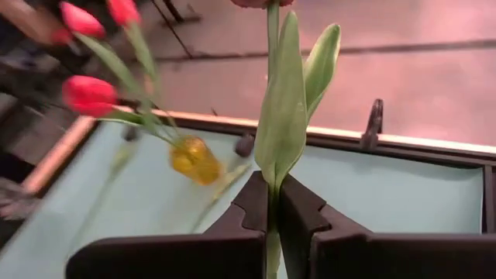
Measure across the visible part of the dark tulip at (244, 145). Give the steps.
Physical span ≈ 4.3 cm
Endpoints: (240, 155), (250, 135)
Span in pixels = √((250 - 240)² + (155 - 135)²) = 22 px
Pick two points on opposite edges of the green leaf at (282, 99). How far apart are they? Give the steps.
Physical span ≈ 1.6 cm
Endpoints: (265, 96), (305, 104)
Span in pixels = √((305 - 265)² + (104 - 96)²) = 41 px
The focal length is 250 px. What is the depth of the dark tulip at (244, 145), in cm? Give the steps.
Depth = focal length × physical span / span in pixels = 250 × 4.3 / 22 = 48.9 cm
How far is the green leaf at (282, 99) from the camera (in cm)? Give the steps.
Depth = focal length × physical span / span in pixels = 250 × 1.6 / 41 = 9.8 cm
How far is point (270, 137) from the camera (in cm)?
9.9
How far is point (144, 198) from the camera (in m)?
0.530
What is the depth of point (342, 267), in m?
0.045
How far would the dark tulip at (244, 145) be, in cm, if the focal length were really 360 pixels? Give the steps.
Depth = focal length × physical span / span in pixels = 360 × 4.3 / 22 = 70.4 cm
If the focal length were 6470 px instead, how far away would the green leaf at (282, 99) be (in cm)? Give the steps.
Depth = focal length × physical span / span in pixels = 6470 × 1.6 / 41 = 252.5 cm
